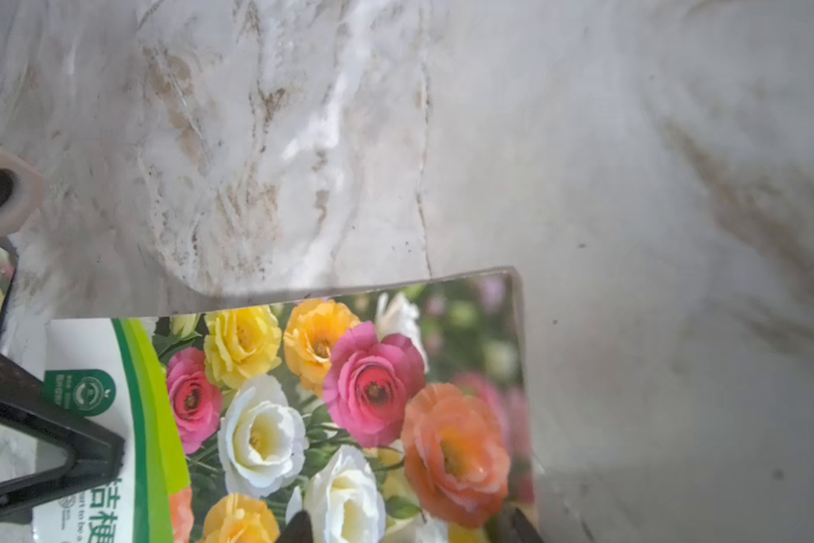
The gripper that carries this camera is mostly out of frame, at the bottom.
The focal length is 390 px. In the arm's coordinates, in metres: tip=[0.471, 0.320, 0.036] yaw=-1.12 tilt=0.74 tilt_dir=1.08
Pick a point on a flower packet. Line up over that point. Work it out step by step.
Flower packet: pixel (340, 398)
Going straight down, the gripper lands at: (426, 518)
Gap right in the image ~ -0.028 m
Gap up in the image ~ 0.028 m
Image right, in the arm's axes = (cos(yaw), sin(yaw)) = (cos(-1.12), sin(-1.12)) = (0.436, -0.900)
Image up, in the arm's axes = (-sin(yaw), cos(yaw)) = (0.900, 0.436)
Move = gap right * image right + gap up * image up = -0.028 * (0.436, -0.900) + 0.028 * (0.900, 0.436) = (0.013, 0.037) m
Goal = tip + move = (0.471, 0.320) + (0.013, 0.037) = (0.484, 0.357) m
Length of the move = sqrt(0.013**2 + 0.037**2) = 0.039 m
Lined up already (within 0.02 m)? 0.039 >= 0.02, so no
